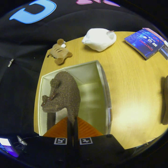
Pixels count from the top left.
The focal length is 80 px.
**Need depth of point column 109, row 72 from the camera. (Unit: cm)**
33.1 cm or so.

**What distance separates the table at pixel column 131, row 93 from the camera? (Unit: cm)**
It's about 26.3 cm away.

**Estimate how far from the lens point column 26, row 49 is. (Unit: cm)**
Roughly 55.8 cm.

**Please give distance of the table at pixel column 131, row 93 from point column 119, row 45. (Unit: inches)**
About 11.7 in apart.

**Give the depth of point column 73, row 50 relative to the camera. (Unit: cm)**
Roughly 47.1 cm from the viewpoint.

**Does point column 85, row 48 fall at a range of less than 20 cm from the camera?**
No.

